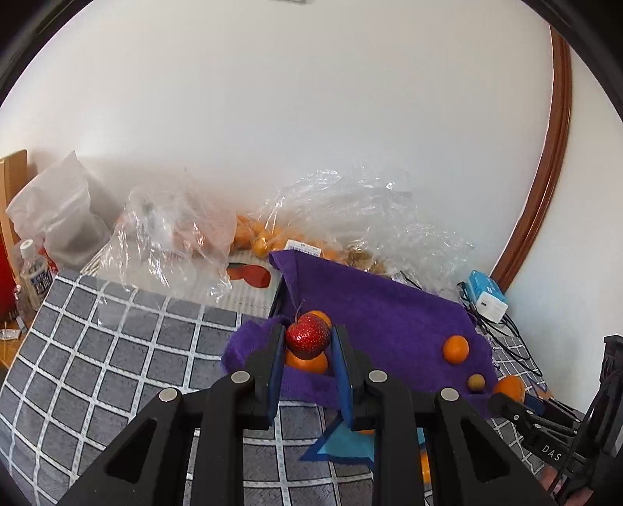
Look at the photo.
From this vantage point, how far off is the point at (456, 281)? roughly 0.570 metres
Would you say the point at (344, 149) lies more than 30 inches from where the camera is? no
